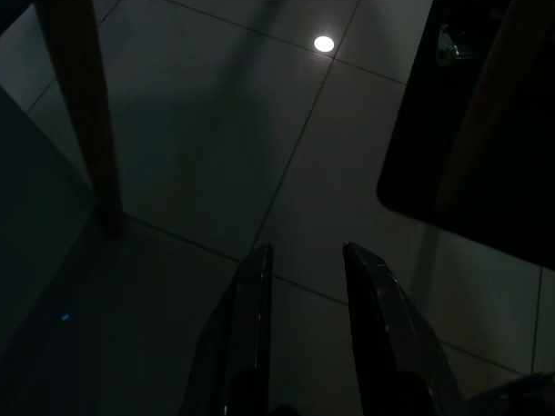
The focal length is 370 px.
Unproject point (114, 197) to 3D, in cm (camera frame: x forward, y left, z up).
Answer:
(66.1, 29.4, 1.9)

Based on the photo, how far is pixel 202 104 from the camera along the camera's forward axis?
0.867 m

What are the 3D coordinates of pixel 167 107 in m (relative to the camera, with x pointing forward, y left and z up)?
(0.859, 0.256, 0.235)

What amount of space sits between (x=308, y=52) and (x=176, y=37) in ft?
1.109

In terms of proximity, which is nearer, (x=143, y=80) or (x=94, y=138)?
(x=94, y=138)

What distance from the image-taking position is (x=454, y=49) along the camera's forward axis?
0.925m

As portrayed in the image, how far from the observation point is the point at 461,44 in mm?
955

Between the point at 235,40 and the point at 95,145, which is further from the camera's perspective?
the point at 235,40

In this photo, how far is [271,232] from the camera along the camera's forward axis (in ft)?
2.530

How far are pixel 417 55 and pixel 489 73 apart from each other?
493mm

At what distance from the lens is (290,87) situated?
0.895m

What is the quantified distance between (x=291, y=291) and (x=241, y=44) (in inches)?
24.76

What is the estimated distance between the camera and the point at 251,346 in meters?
0.071

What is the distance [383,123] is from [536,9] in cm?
46.8

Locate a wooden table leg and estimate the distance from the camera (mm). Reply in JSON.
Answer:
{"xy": [84, 111], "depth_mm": 456}

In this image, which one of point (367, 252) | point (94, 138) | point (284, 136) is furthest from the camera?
point (284, 136)

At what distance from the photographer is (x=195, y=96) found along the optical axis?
2.860 feet

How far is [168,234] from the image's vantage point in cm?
76.0
